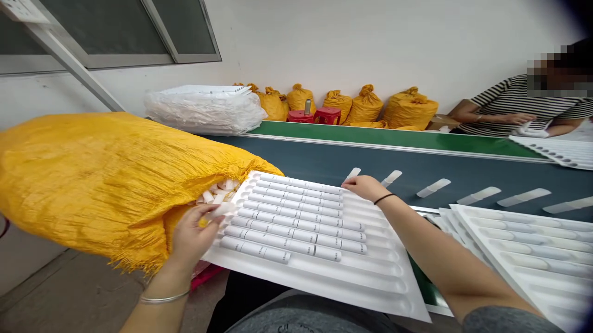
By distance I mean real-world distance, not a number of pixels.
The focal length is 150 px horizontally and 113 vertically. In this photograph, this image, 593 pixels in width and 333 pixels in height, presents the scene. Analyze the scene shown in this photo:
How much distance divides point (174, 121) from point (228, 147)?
410mm

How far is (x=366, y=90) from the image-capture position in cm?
199.3

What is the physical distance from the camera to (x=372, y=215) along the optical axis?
0.391 meters

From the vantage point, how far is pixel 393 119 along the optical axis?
6.779ft

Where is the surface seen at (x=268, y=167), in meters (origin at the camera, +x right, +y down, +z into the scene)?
(-0.100, 0.004, 0.507)

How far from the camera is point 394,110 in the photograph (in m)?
2.091

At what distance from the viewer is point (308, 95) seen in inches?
80.08

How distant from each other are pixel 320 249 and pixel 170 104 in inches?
36.36

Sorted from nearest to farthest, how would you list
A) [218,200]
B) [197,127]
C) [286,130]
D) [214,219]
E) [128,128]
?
[214,219]
[218,200]
[128,128]
[197,127]
[286,130]

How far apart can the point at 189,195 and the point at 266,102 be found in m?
1.789

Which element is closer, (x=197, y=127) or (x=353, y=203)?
(x=353, y=203)

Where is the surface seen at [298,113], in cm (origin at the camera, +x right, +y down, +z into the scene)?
(2.0, -83.1, 173.2)

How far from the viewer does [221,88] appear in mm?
766

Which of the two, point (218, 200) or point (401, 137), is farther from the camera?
point (401, 137)

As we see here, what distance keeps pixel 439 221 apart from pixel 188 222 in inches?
23.61

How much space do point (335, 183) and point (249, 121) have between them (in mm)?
620

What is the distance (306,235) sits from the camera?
0.332 metres

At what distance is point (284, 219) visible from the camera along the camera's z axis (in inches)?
14.20

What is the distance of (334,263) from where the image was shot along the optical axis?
0.295 metres

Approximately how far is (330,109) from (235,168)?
1.956 meters

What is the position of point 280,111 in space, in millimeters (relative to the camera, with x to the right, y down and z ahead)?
(-218, -985, 1962)

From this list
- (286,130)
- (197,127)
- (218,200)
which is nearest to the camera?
(218,200)
